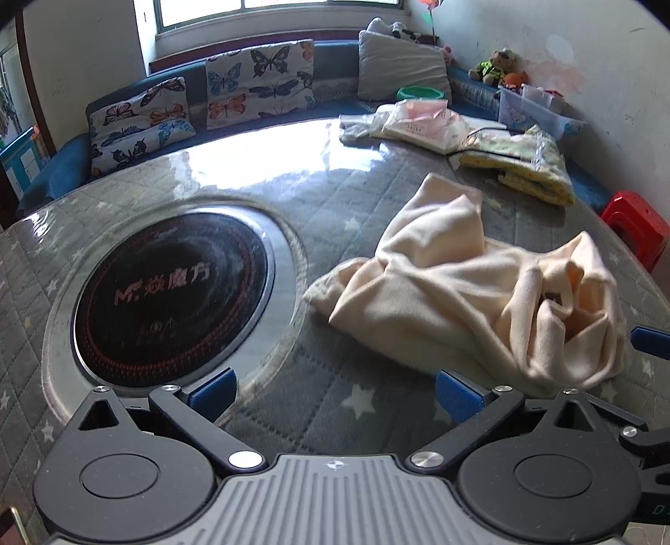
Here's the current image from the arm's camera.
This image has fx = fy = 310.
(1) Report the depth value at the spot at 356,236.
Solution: 30.9 cm
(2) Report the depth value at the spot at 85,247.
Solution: 31.8 cm
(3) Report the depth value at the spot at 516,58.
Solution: 120.9 cm
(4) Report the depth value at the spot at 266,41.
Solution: 152.8 cm
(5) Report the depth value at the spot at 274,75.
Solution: 136.7 cm
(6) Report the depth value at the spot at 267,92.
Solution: 140.0 cm
